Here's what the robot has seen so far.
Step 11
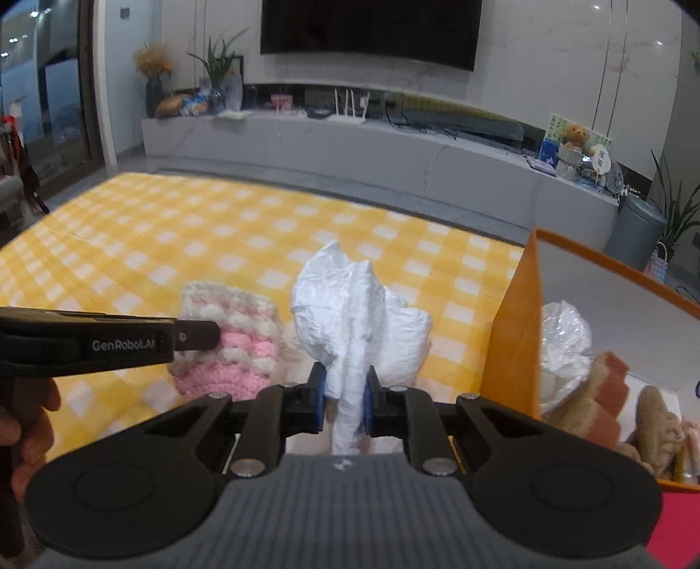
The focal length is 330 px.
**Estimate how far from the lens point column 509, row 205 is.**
approx. 4.7 ft

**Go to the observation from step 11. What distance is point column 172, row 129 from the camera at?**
approx. 6.1 ft

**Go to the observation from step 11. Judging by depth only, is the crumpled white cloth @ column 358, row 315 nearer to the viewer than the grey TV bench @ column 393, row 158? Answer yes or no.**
yes

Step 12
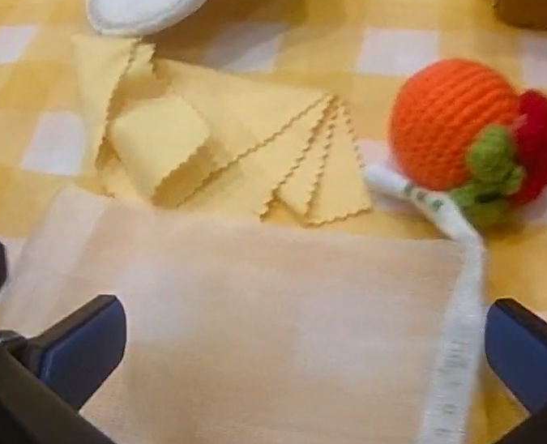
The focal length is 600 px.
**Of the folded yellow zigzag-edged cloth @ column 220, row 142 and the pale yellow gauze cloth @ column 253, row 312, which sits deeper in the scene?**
the folded yellow zigzag-edged cloth

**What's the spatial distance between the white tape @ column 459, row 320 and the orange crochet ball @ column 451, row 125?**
approx. 0.2 ft

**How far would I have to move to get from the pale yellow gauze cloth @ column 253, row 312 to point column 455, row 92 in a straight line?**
approx. 0.3 ft

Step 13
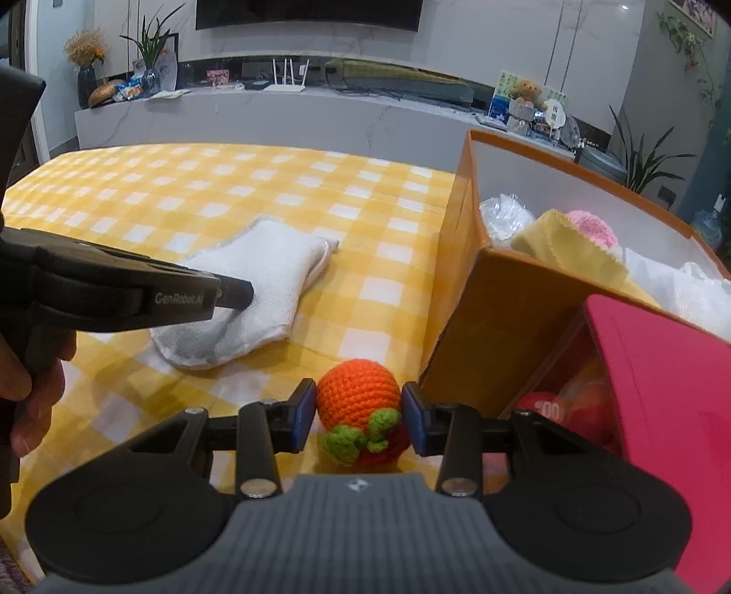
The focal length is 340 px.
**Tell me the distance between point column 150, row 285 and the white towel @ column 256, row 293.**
approx. 0.4 ft

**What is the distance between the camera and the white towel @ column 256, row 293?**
approx. 0.7 ft

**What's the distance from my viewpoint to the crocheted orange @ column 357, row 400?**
approx. 0.4 ft

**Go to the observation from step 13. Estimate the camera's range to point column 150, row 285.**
approx. 0.3 ft

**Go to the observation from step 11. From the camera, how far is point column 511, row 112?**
approx. 4.4 ft

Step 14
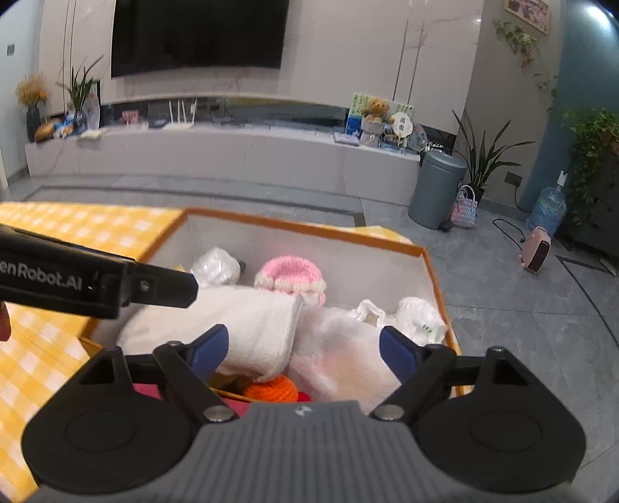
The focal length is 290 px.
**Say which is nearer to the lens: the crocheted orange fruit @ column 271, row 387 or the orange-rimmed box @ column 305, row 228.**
the crocheted orange fruit

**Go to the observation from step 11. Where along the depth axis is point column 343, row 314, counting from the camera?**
approx. 0.5 ft

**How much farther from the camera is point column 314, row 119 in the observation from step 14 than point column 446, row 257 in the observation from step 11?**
4.1 ft

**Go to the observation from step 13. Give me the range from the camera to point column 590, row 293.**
approx. 0.4 ft

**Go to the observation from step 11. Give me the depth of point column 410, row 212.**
approx. 4.8 ft

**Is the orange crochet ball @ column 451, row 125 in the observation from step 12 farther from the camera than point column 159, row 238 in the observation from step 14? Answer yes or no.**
no

